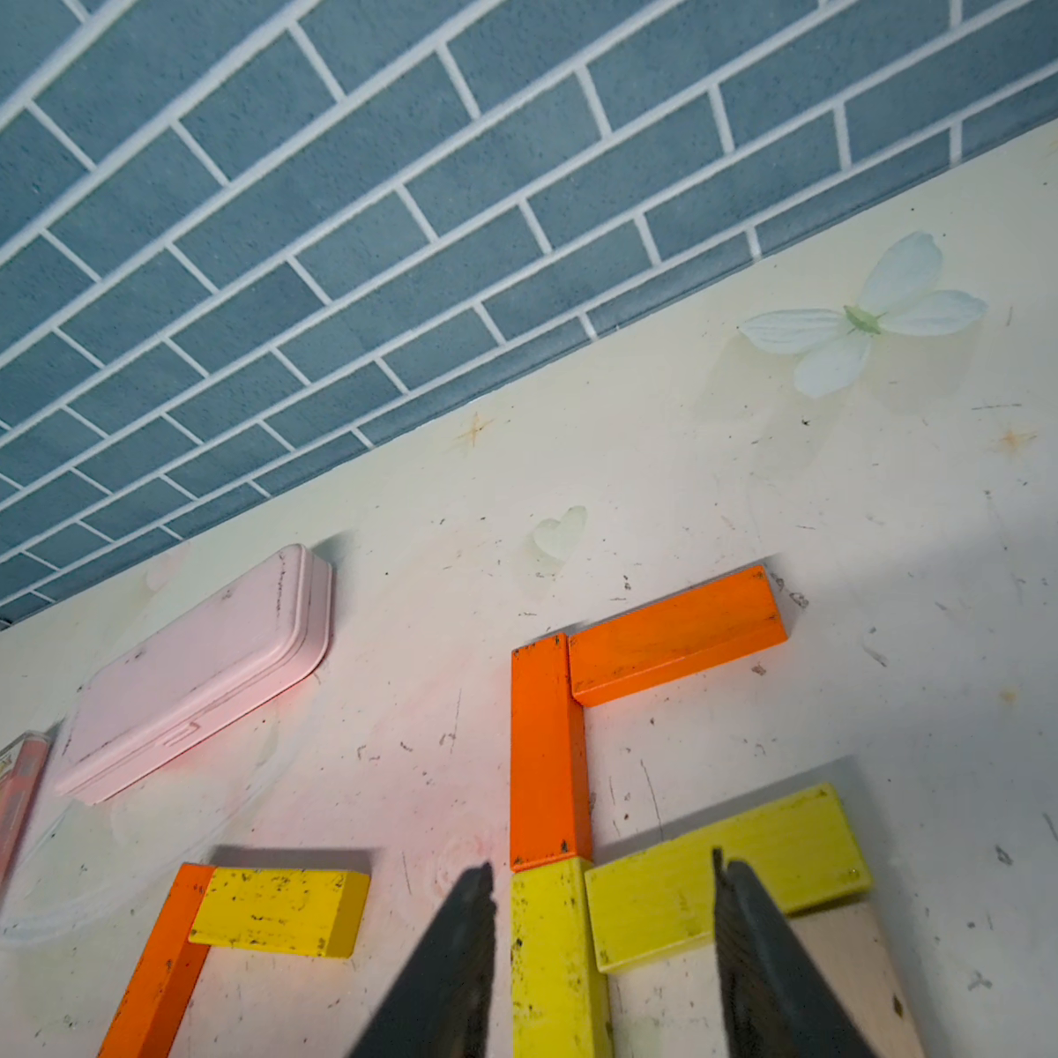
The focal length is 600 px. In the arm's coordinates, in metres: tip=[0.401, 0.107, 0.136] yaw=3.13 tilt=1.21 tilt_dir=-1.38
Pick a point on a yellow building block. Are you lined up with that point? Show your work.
Yellow building block: pixel (653, 890)
Spot straight below the gripper: (777, 983)
Gap right in the image: about -0.033 m
Gap up in the image: about 0.024 m
Image right, in the arm's axes = (cos(yaw), sin(yaw)) = (cos(3.13), sin(3.13)) = (-1.000, 0.012)
Image up, in the arm's axes = (-sin(yaw), cos(yaw)) = (-0.012, -1.000)
Move = gap right * image right + gap up * image up = -0.033 * (-1.000, 0.012) + 0.024 * (-0.012, -1.000) = (0.033, -0.024) m
New position = tip + move = (0.401, 0.107) + (0.033, -0.024) = (0.434, 0.083) m
Length of the move = sqrt(0.033^2 + (-0.024)^2) = 0.041 m
Lined up (within 0.02 m)? 0.041 >= 0.02, so no
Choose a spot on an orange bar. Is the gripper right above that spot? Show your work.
Orange bar: pixel (706, 626)
Spot straight below the gripper: (777, 983)
Gap right in the image: about -0.003 m
Gap up in the image: about 0.110 m
Image right, in the arm's axes = (cos(yaw), sin(yaw)) = (cos(3.13), sin(3.13)) = (-1.000, 0.012)
Image up, in the arm's axes = (-sin(yaw), cos(yaw)) = (-0.012, -1.000)
Move = gap right * image right + gap up * image up = -0.003 * (-1.000, 0.012) + 0.110 * (-0.012, -1.000) = (0.002, -0.110) m
New position = tip + move = (0.401, 0.107) + (0.002, -0.110) = (0.403, -0.003) m
Length of the move = sqrt(0.002^2 + (-0.110)^2) = 0.110 m
Lined up (within 0.02 m)? 0.110 >= 0.02, so no
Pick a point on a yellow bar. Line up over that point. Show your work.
Yellow bar: pixel (559, 997)
Spot straight below the gripper: (777, 983)
Gap right in the image: about -0.067 m
Gap up in the image: about -0.003 m
Image right, in the arm's axes = (cos(yaw), sin(yaw)) = (cos(3.13), sin(3.13)) = (-1.000, 0.012)
Image up, in the arm's axes = (-sin(yaw), cos(yaw)) = (-0.012, -1.000)
Move = gap right * image right + gap up * image up = -0.067 * (-1.000, 0.012) + (-0.003) * (-0.012, -1.000) = (0.067, 0.002) m
New position = tip + move = (0.401, 0.107) + (0.067, 0.002) = (0.468, 0.109) m
Length of the move = sqrt(0.067^2 + 0.002^2) = 0.067 m
Lined up already (within 0.02 m)? 0.067 >= 0.02, so no
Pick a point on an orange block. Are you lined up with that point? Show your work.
Orange block: pixel (165, 975)
Spot straight below the gripper: (777, 983)
Gap right in the image: about -0.273 m
Gap up in the image: about 0.010 m
Image right, in the arm's axes = (cos(yaw), sin(yaw)) = (cos(3.13), sin(3.13)) = (-1.000, 0.012)
Image up, in the arm's axes = (-sin(yaw), cos(yaw)) = (-0.012, -1.000)
Move = gap right * image right + gap up * image up = -0.273 * (-1.000, 0.012) + 0.010 * (-0.012, -1.000) = (0.273, -0.013) m
New position = tip + move = (0.401, 0.107) + (0.273, -0.013) = (0.674, 0.094) m
Length of the move = sqrt(0.273^2 + (-0.013)^2) = 0.273 m
Lined up (within 0.02 m)? 0.273 >= 0.02, so no
